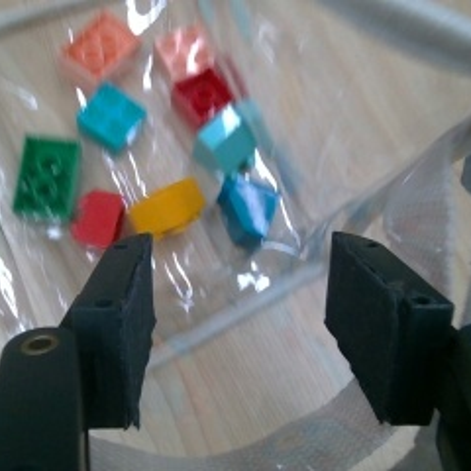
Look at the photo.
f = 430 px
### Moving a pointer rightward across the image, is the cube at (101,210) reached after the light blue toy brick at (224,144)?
no

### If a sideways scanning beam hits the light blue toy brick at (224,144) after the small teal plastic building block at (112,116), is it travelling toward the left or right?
right

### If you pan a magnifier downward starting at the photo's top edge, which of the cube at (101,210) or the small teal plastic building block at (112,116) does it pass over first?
the small teal plastic building block

